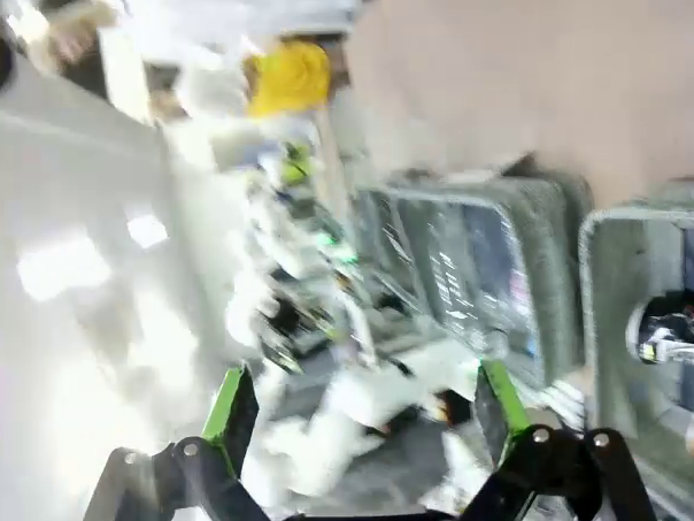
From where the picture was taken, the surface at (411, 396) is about 0.952 metres away.
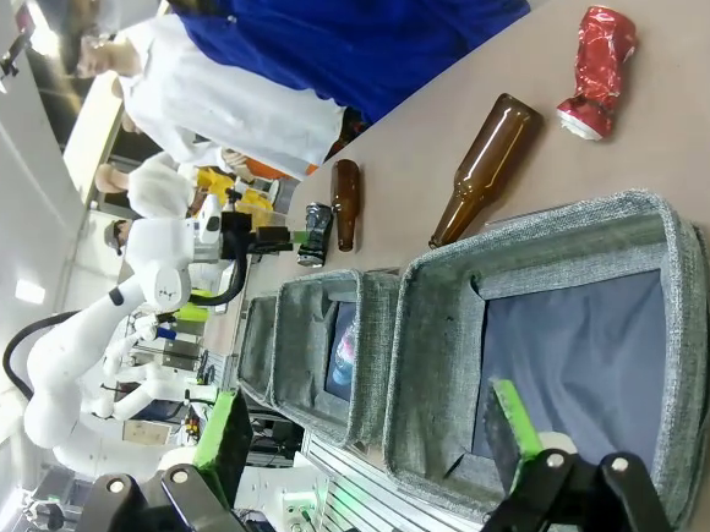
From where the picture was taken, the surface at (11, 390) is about 3.118 metres away.
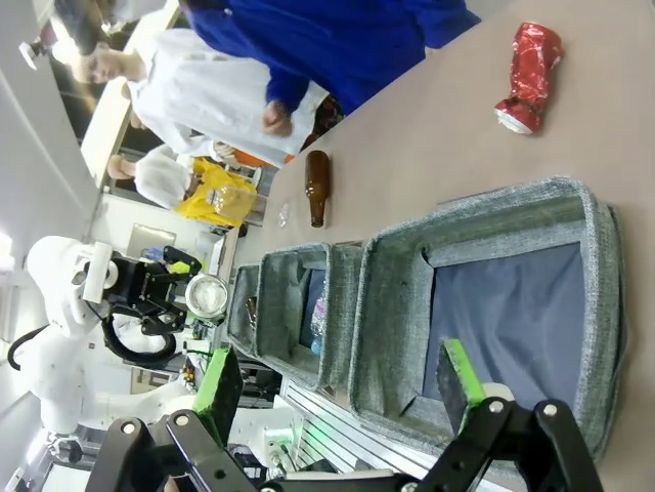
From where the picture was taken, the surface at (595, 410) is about 0.190 metres away.
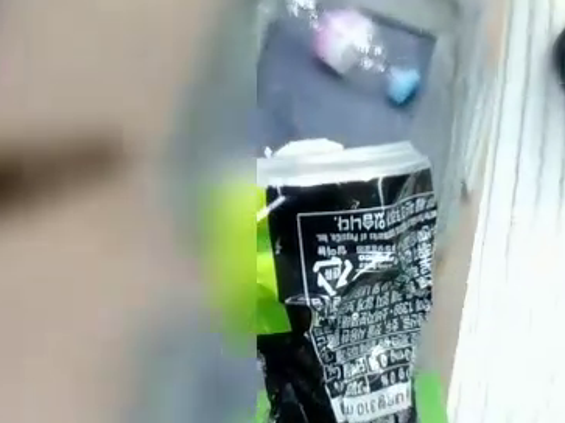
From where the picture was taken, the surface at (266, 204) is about 0.110 metres away.
